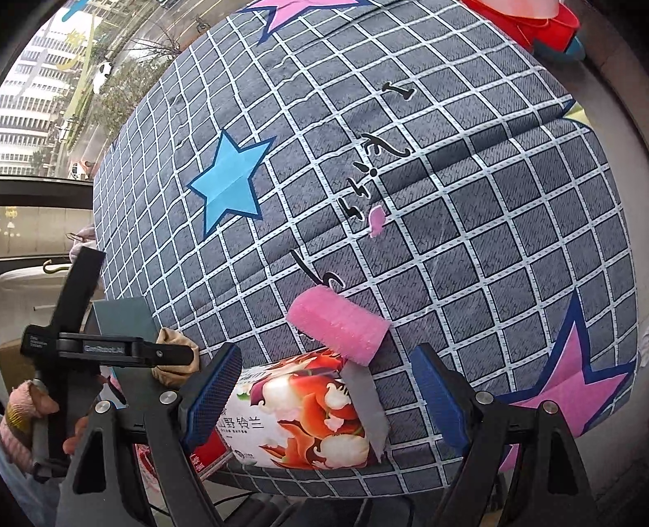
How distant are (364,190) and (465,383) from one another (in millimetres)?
167

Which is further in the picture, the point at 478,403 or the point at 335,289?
the point at 335,289

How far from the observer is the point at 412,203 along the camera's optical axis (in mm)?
189

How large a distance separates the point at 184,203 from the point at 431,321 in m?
0.313

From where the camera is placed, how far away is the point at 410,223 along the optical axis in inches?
7.53

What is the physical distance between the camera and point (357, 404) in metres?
0.154

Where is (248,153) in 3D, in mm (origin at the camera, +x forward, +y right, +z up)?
(249, -83, 121)

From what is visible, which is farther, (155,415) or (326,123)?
(326,123)

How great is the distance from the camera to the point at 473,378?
6.72 inches

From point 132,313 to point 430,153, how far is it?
42.6 cm

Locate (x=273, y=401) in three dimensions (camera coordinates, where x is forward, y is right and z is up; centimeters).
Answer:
(16.6, -3.8, -10.3)

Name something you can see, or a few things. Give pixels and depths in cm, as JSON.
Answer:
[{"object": "flowered tissue pack", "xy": [299, 415], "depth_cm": 15.8}]

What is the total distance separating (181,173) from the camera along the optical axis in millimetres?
291

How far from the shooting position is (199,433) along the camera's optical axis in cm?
6.3

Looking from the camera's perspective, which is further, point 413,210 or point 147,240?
point 147,240

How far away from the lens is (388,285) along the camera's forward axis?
199 mm

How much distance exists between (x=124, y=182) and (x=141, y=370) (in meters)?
0.353

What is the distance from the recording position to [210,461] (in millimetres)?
170
